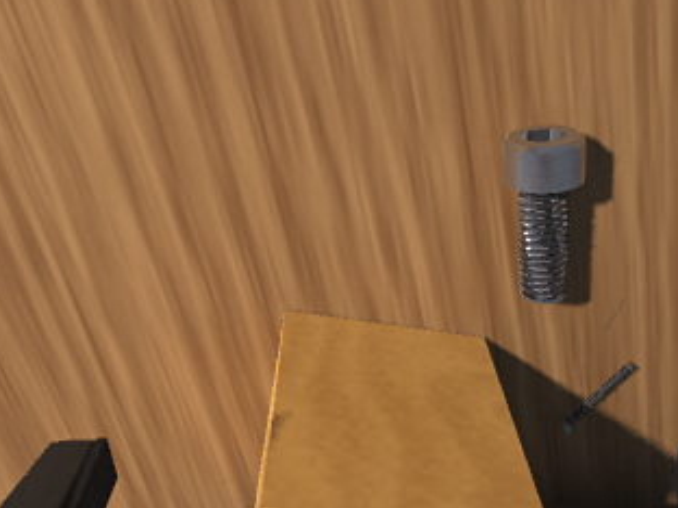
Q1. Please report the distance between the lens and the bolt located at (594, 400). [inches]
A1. Around 8.1 inches.

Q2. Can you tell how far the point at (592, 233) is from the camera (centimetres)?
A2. 18.8 centimetres.

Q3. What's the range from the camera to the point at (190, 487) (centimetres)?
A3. That's 22.3 centimetres.

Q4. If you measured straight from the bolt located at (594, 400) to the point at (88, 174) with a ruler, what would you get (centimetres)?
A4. approx 14.7 centimetres

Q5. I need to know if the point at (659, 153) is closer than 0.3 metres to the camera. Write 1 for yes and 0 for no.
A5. 1

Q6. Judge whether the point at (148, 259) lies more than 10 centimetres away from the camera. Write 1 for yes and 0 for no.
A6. 1

